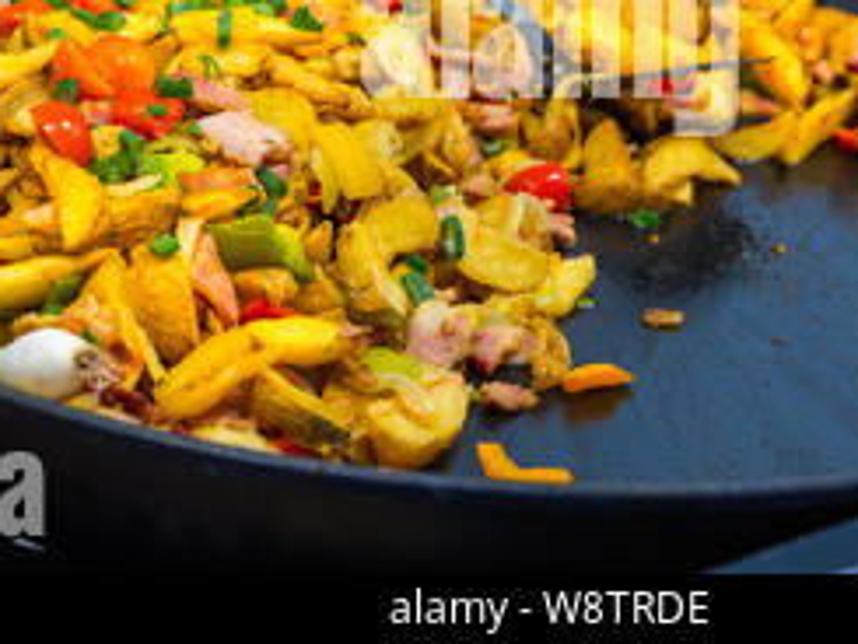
The sliced potato at (8, 285) has a depth from the camera of 32.5 inches.
The carrot piece at (516, 470) lies at roughly 32.3 inches from the camera.
Looking through the camera, pixel (674, 166) is about 40.7 inches away.
In this photo, of pixel (520, 302) and pixel (593, 127), the one closer to the camera is pixel (520, 302).
